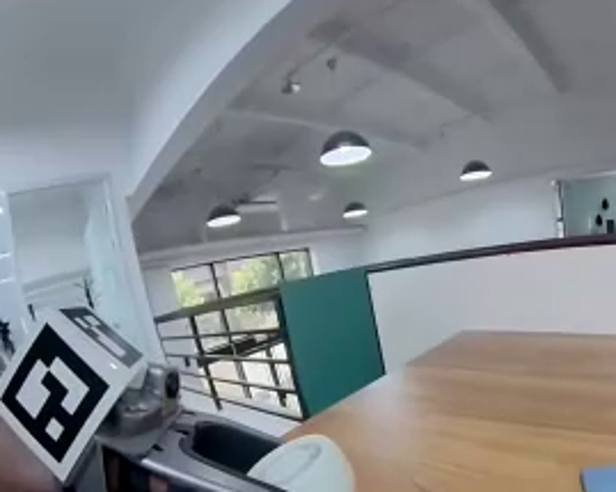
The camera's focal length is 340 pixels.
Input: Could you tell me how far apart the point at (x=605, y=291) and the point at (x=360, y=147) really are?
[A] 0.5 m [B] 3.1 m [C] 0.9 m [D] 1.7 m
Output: [B] 3.1 m
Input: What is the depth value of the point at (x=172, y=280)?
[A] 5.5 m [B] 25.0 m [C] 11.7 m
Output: [A] 5.5 m
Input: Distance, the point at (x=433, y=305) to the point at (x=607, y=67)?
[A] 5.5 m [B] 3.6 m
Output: [A] 5.5 m
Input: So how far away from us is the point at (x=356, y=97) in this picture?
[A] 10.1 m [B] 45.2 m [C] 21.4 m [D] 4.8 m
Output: [D] 4.8 m
